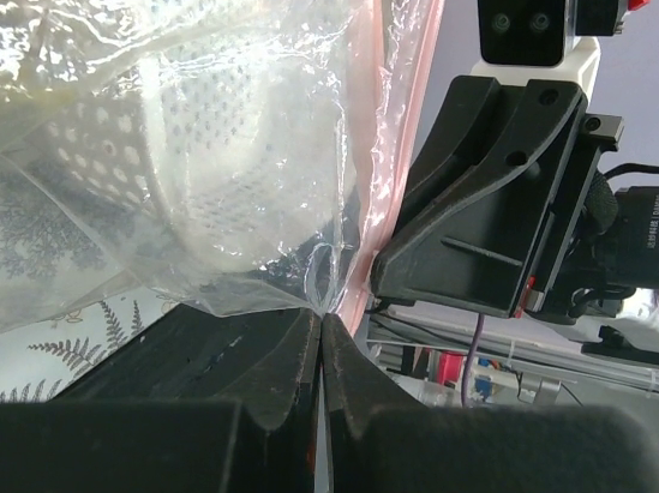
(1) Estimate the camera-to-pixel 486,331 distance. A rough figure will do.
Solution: ~78 centimetres
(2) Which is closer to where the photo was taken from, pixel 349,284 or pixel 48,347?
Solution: pixel 349,284
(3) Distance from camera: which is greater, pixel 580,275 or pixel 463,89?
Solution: pixel 580,275
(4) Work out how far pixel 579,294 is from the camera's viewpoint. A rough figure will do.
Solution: ~30 centimetres
